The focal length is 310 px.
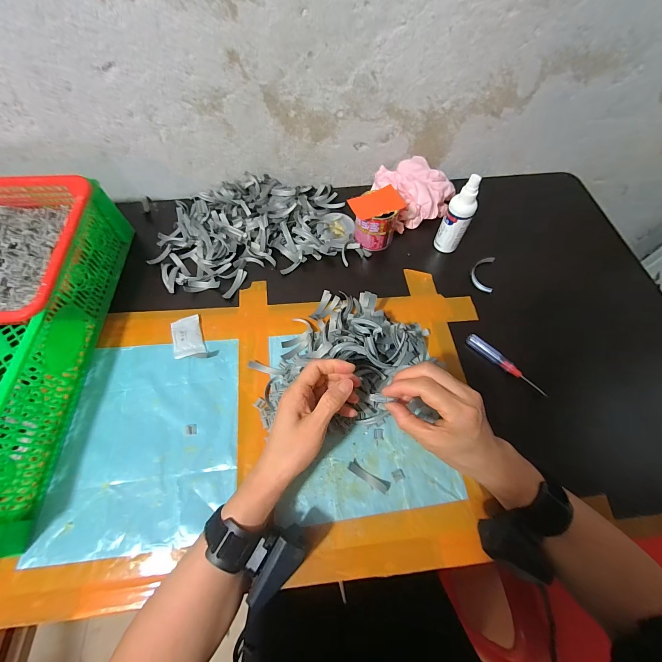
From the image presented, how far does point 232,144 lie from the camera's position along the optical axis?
0.51 metres

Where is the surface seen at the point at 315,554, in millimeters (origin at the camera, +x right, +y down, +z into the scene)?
(-16, 237, 328)

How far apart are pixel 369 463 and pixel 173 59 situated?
0.58m

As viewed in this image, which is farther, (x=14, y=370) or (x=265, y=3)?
(x=265, y=3)

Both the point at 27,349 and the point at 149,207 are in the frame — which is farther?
the point at 149,207

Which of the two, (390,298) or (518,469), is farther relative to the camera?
(390,298)

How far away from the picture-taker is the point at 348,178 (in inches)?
23.08

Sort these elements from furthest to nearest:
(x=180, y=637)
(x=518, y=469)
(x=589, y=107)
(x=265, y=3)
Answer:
(x=589, y=107)
(x=265, y=3)
(x=518, y=469)
(x=180, y=637)

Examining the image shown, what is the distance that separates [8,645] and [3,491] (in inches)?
36.22

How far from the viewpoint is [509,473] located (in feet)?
0.98

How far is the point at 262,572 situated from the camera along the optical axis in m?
0.28

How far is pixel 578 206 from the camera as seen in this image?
1.966 feet

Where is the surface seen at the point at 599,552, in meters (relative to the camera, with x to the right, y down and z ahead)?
(0.253, 0.209, 0.291)

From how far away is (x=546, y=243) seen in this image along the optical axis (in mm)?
639

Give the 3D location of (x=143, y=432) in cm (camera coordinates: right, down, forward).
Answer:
(-23.1, 12.5, 38.1)

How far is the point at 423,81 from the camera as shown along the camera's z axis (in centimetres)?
46.1

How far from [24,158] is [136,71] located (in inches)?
10.35

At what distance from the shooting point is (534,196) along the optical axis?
645 mm

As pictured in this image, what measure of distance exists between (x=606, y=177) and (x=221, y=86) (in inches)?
30.47

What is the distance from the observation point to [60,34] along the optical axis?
0.37m

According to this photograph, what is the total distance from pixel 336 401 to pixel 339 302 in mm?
200

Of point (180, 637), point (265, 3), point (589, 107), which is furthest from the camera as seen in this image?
point (589, 107)

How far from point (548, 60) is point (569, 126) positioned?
14.7 cm
